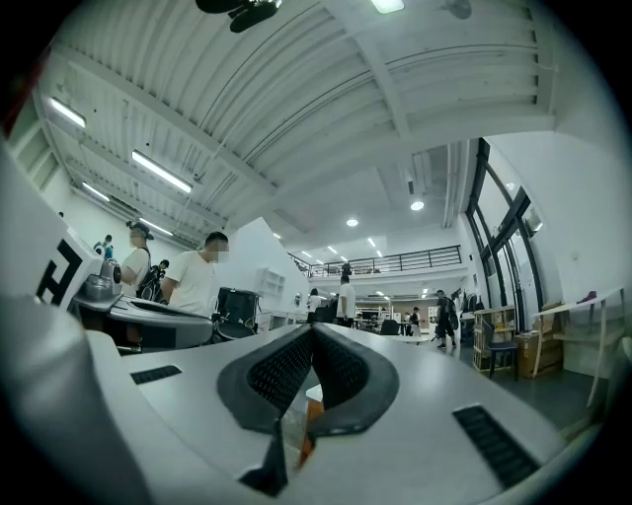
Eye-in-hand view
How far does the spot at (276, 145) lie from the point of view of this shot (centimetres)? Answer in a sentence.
Looking through the camera, the spot at (276, 145) is about 151.8 cm away.

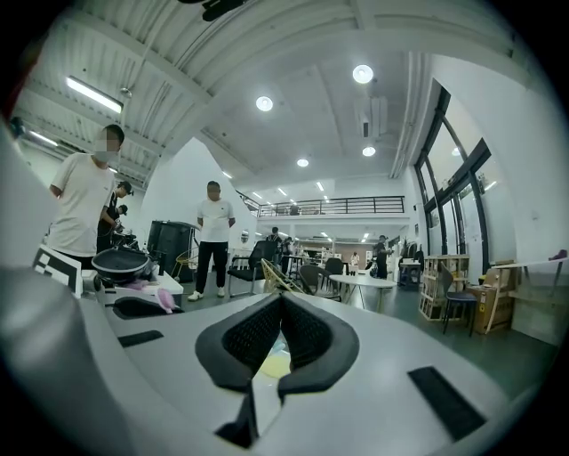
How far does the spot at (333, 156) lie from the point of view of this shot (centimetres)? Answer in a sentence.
Looking through the camera, the spot at (333, 156) is about 550.2 cm away.

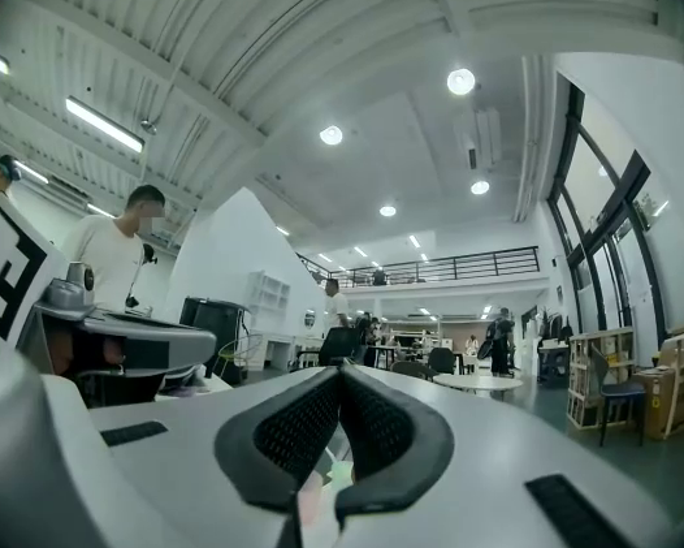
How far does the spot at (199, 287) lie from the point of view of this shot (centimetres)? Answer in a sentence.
Looking through the camera, the spot at (199, 287) is about 261.5 cm away.

